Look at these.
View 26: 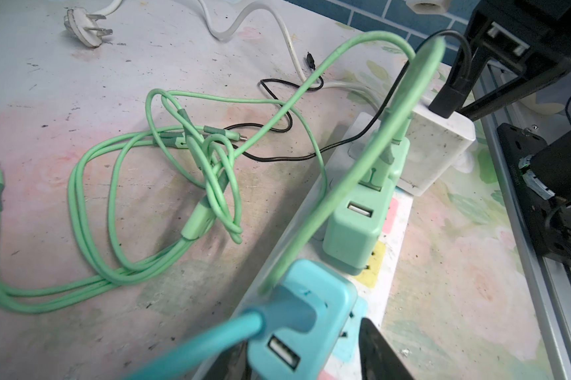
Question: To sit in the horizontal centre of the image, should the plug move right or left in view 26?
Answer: right

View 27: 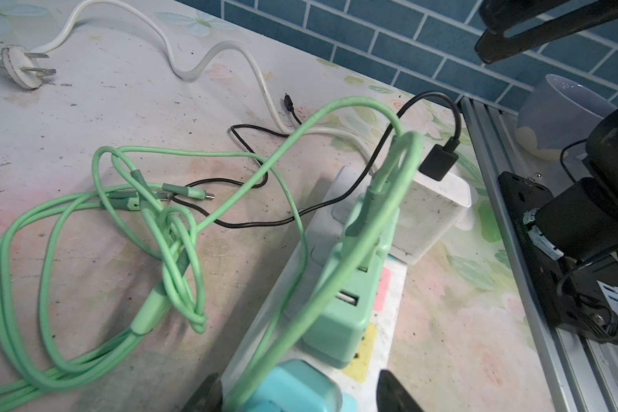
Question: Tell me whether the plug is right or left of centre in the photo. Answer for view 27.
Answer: left

